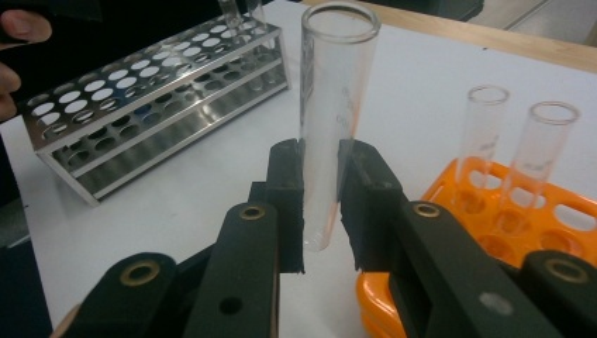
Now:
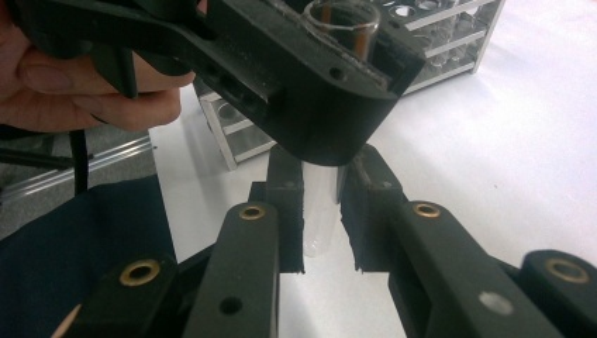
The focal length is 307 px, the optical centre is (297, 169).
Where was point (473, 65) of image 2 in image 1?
[286, 83]
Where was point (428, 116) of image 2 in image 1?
[255, 127]
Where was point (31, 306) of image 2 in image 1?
out of view
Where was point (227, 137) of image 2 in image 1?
[78, 179]
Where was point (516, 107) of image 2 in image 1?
hidden
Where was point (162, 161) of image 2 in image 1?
[34, 215]
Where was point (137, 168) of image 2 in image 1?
hidden
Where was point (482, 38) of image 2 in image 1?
[282, 63]
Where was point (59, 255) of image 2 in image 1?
out of view
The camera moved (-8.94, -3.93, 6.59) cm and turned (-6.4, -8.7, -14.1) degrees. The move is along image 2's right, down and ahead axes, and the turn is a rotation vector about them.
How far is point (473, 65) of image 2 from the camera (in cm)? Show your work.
In image 1: (286, 83)
Lens distortion: small
Corrected for the turn = (286, 83) rotated by (6.4, 8.7, 14.1) degrees = (360, 49)
Parallax in x = 360 - 473 = -113 px
Pixels from centre = 360 - 297 = 63 px
Depth = (focal length · move right - pixels from centre · move ahead) / parallax = (307 · (-8.94) - 63 · 6.59) / (-113) = (-2744.58 - 415.17) / (-113) = -3159.75 / (-113) = 28.0 cm
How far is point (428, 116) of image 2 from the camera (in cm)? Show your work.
In image 1: (255, 127)
Lens distortion: small
Corrected for the turn = (255, 127) rotated by (6.4, 8.7, 14.1) degrees = (317, 89)
Parallax in x = 317 - 428 = -111 px
Pixels from centre = 317 - 297 = 20 px
Depth = (focal length · move right - pixels from centre · move ahead) / parallax = (307 · (-8.94) - 20 · 6.59) / (-111) = (-2744.58 - 131.8) / (-111) = -2876.38 / (-111) = 25.9 cm
